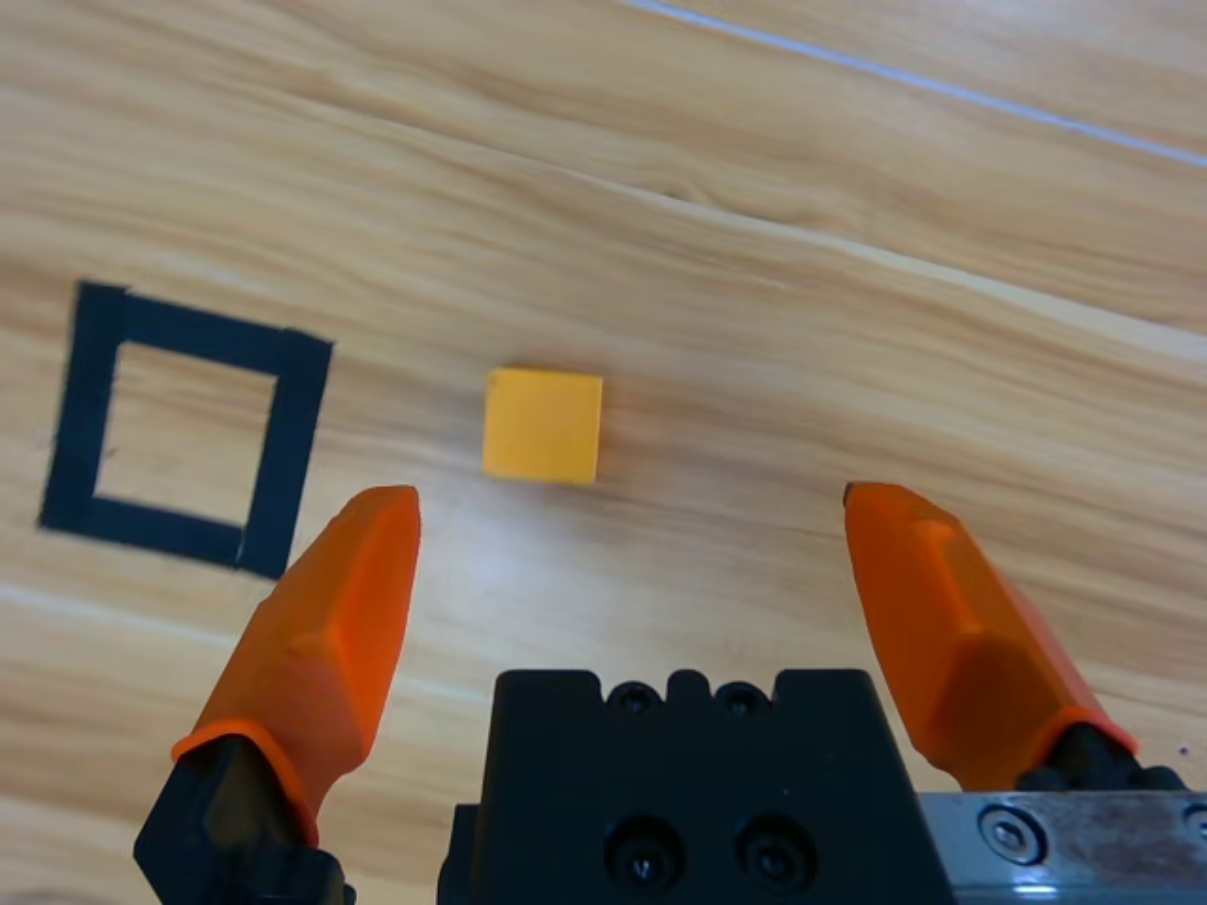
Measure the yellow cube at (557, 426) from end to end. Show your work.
Actual size ≈ 4.0 cm
Edge pixels: (485, 421), (598, 429)
Apparent size = √((598 − 485)² + (429 − 421)²) = 113 px
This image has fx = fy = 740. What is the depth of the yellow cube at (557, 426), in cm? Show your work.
Depth = focal length × actual size / apparent size = 740 × 4.0 / 113 = 26.2 cm
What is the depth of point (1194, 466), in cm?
31.0
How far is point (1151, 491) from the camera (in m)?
0.31
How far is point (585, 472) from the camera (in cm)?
26.5
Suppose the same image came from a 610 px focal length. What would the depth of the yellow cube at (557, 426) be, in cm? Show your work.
Depth = focal length × actual size / apparent size = 610 × 4.0 / 113 = 21.6 cm
